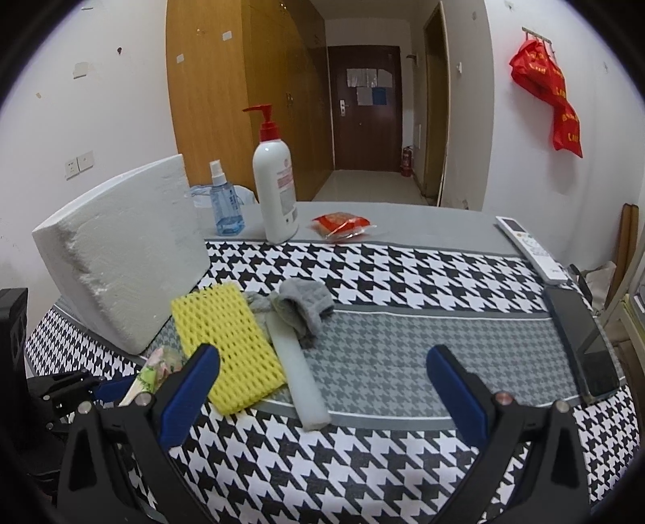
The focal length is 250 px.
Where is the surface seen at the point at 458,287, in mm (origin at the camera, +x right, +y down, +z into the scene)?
(156, 15, 253)

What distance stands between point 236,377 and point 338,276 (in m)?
0.165

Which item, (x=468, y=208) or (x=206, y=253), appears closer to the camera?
(x=206, y=253)

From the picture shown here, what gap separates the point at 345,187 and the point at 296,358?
2.957 meters

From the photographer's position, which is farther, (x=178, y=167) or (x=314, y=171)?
(x=314, y=171)

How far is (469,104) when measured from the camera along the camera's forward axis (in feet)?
3.373

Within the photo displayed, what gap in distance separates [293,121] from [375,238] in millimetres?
1911

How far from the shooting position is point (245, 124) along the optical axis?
1164 millimetres

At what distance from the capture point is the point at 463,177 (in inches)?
52.03

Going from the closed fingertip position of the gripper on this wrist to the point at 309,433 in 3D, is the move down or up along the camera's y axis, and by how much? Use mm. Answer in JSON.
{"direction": "down", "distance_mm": 74}

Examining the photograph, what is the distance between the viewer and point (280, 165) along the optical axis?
0.984 ft

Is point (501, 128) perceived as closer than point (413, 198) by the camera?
Yes

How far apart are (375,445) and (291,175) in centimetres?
33.5

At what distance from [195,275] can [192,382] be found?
9.44 inches

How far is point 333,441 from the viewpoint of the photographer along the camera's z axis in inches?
5.52

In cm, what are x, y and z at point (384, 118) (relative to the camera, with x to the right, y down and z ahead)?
(90.3, -227.8, 300.6)

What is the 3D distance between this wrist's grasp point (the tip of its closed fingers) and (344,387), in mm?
70

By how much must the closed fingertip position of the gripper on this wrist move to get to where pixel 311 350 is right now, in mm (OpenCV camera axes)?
(-11, 29, 76)

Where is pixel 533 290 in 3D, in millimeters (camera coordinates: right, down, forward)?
(274, 21, 233)

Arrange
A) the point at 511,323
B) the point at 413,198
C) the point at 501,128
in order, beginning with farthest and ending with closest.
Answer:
the point at 413,198 → the point at 501,128 → the point at 511,323

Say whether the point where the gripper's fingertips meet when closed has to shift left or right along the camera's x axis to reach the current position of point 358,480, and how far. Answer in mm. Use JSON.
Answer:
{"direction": "right", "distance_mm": 21}

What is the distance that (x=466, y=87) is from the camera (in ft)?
3.251

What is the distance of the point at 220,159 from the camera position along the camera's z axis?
131.9cm

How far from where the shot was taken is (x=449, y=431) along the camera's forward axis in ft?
0.436

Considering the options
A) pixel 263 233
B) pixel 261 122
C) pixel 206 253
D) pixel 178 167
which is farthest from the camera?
pixel 261 122

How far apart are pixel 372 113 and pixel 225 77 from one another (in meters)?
2.681

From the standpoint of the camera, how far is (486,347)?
18.4cm
